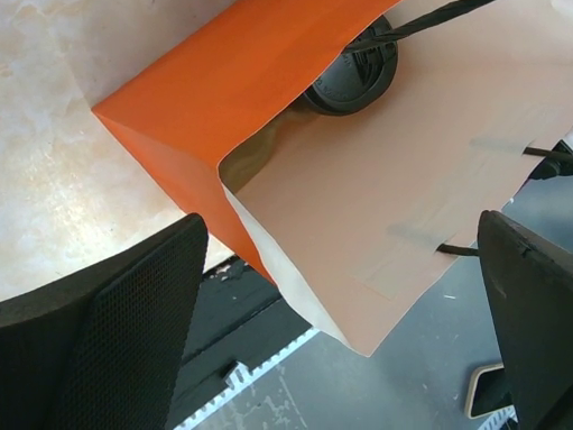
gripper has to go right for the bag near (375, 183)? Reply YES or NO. YES
